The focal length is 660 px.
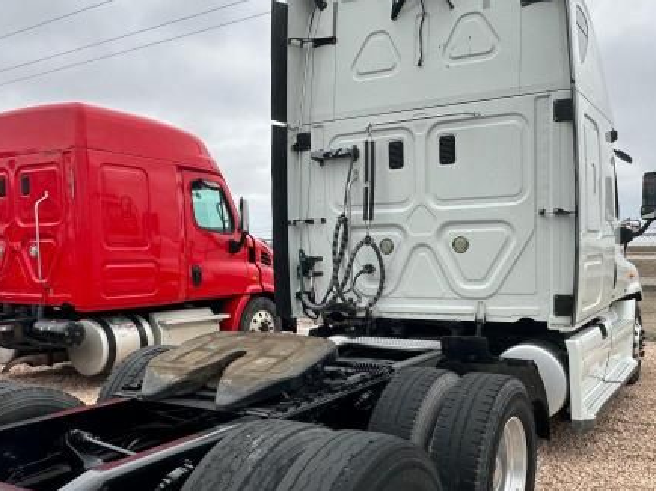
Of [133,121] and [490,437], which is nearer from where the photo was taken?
[490,437]

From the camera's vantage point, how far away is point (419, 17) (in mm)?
4810

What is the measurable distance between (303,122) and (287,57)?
0.50m

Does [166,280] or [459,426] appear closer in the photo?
[459,426]

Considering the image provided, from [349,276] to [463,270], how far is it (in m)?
0.93

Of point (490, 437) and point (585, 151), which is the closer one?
point (490, 437)

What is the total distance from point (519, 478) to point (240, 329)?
610cm

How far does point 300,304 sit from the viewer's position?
5.32 meters

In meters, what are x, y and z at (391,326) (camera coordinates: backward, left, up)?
(-5.18, -0.50, -0.64)

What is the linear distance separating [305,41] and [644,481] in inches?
157

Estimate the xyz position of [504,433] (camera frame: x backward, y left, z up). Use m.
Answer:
(-3.11, -0.85, -0.91)

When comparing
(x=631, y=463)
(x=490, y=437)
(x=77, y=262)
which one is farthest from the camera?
(x=77, y=262)

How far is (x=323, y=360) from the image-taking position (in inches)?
124

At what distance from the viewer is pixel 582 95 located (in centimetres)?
444

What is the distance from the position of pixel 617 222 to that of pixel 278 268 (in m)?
3.28

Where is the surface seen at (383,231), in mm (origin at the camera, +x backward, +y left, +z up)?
(-5020, -429, 107)

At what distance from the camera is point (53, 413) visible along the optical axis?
2.87 m

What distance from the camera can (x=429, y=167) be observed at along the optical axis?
4.80 metres

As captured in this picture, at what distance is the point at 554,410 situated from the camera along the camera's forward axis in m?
4.27

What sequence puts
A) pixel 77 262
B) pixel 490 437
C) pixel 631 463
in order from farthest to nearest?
pixel 77 262 → pixel 631 463 → pixel 490 437

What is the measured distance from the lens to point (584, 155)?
4.40m

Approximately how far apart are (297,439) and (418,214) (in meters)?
3.01

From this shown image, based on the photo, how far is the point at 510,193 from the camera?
4495mm
